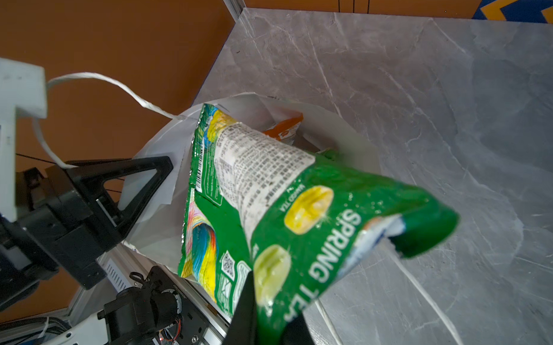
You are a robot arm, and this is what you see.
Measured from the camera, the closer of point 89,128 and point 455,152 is point 455,152.
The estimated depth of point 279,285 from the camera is 67 millimetres.
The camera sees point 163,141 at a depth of 196 millimetres.
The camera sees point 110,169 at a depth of 160 millimetres.
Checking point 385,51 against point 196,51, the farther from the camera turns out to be point 196,51.
